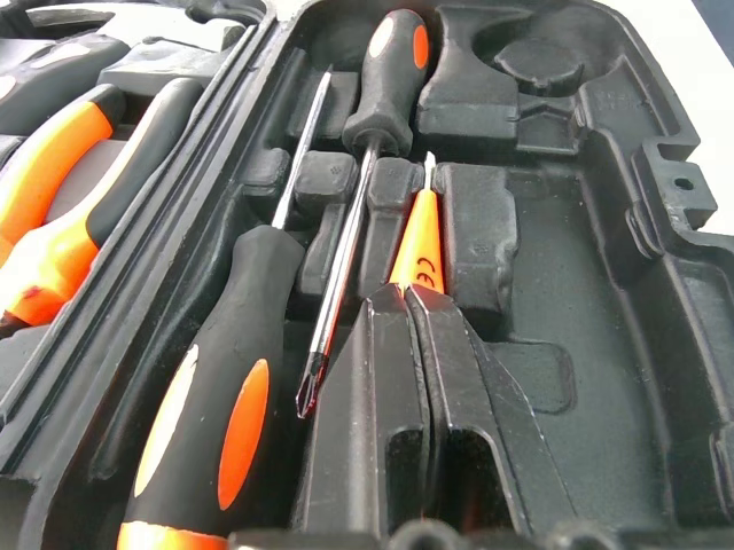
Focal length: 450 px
Query: What's the depth to the thin all-orange screwdriver at pixel <419, 235> (centimetres)?
Result: 12.2 cm
Query: Would you say the spot at pixel <658, 343> or the spot at pixel <716, 461> is farther from the camera?
Result: the spot at pixel <658, 343>
Query: how far the thin all-orange screwdriver at pixel <419, 235> from the spot at pixel <80, 52>
Measure in centimetres.
Result: 16.9 cm
Query: Camera-to-spot at pixel <664, 427> range (centimetres)?
Result: 10.3 cm
Query: For this image, determine the depth of the spot at pixel <410, 190>. Measure in centimetres.
Result: 13.4 cm
